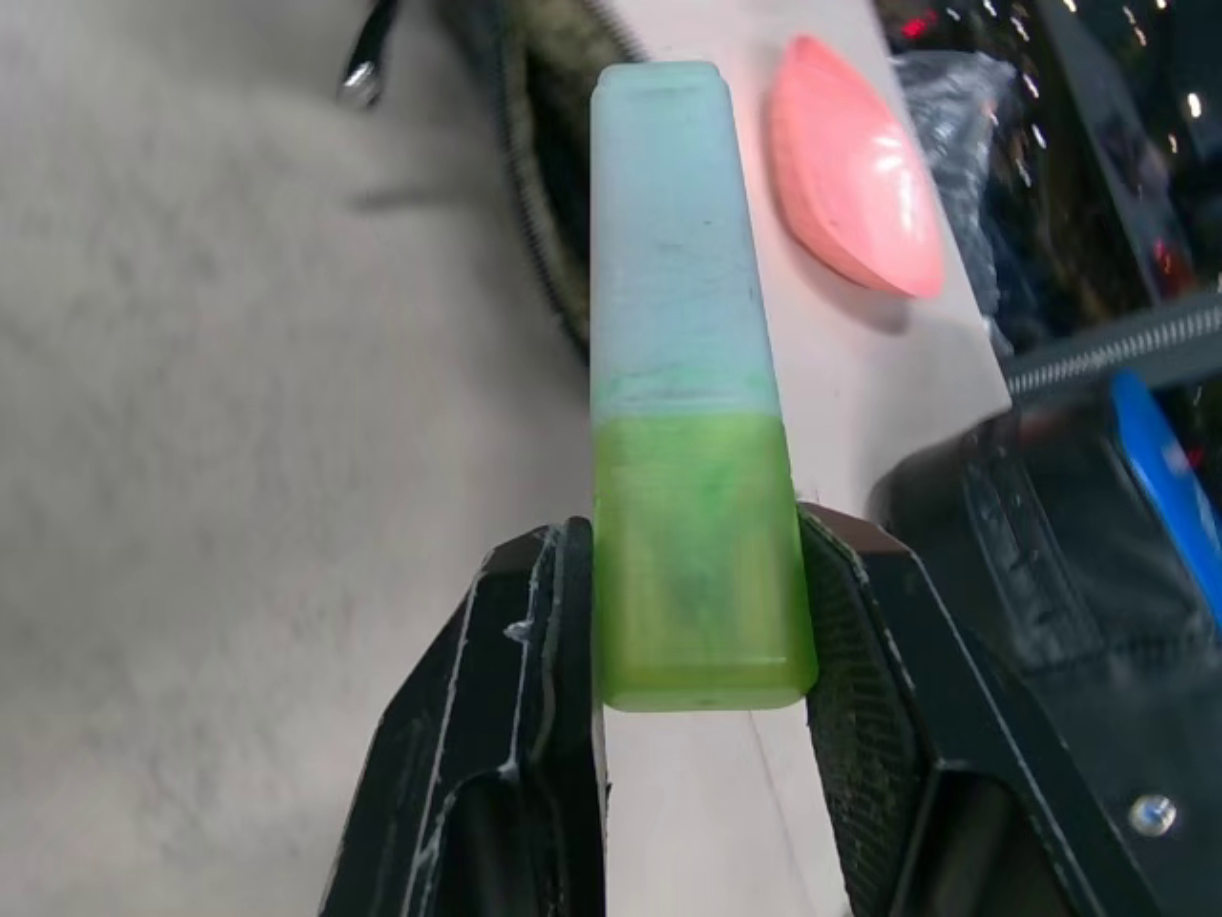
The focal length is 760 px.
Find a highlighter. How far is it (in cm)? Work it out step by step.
Pixel: (684, 381)
Endpoints: (590, 389), (777, 384)
Apparent size = √((777 − 590)² + (389 − 384)²) = 187 px
Physical size ≈ 2.5 cm
Depth = focal length × physical size / apparent size = 760 × 2.5 / 187 = 10.2 cm
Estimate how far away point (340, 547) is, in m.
0.193
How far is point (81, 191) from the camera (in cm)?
17.6
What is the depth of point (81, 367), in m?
0.164
